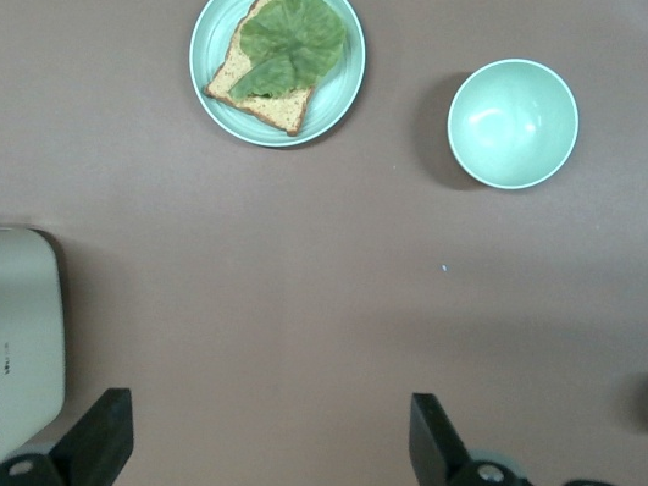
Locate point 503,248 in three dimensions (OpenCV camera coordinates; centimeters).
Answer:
(21.1, 0.6, 56.7)

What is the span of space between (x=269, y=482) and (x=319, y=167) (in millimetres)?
399

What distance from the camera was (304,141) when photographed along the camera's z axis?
1.768ft

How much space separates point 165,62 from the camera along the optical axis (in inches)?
21.72

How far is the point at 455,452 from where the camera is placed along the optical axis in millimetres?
118

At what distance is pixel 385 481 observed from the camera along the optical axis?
0.594 meters

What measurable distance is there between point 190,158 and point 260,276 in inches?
6.51

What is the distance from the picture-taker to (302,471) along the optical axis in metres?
0.594

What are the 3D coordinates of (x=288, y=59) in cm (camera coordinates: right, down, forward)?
(-3.9, -20.2, 51.6)

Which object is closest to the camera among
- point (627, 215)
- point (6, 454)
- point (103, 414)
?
point (103, 414)

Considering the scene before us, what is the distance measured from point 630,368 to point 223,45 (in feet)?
2.011

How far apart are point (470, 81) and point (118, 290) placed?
0.476 metres

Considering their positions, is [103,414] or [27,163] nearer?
[103,414]

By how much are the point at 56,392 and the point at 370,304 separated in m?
0.393

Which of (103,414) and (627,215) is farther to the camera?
(627,215)

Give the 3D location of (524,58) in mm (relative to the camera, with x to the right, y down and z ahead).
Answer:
(229, -212, 549)

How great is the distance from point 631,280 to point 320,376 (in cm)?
38.5

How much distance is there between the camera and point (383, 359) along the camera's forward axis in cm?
58.0

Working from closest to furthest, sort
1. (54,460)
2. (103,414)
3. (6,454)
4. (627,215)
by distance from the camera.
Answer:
(54,460)
(103,414)
(6,454)
(627,215)

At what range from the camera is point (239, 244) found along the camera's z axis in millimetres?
570

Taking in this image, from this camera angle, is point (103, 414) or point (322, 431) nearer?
point (103, 414)

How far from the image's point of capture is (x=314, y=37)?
1.710 ft

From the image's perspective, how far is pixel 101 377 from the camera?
23.05 inches
